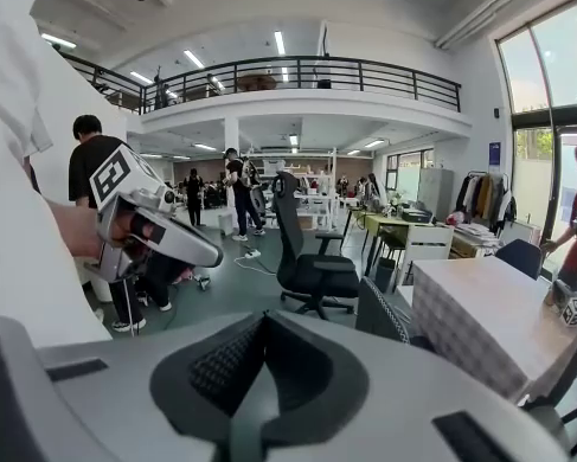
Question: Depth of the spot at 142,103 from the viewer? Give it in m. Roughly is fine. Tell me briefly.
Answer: It's 3.2 m away.

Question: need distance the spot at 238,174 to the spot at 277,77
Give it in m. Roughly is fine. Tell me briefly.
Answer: It comes to 2.6 m.

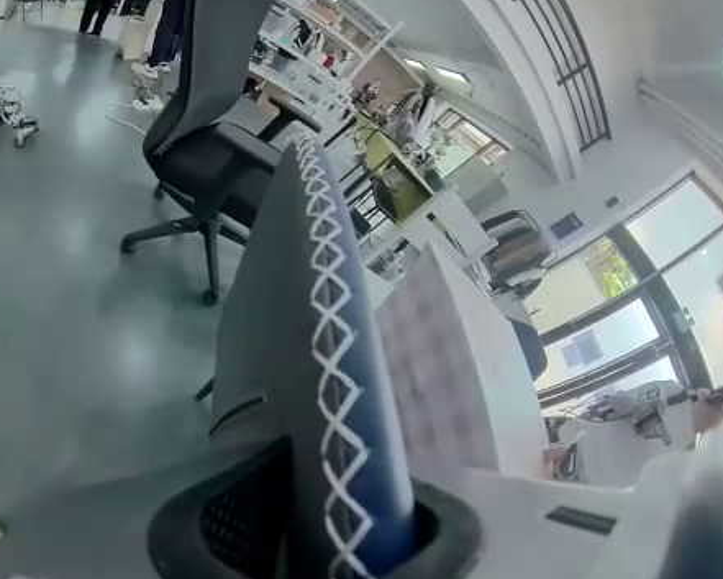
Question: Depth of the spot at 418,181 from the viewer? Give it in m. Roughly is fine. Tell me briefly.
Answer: It's 1.4 m away.

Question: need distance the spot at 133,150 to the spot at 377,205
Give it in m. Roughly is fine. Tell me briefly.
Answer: It comes to 1.5 m.

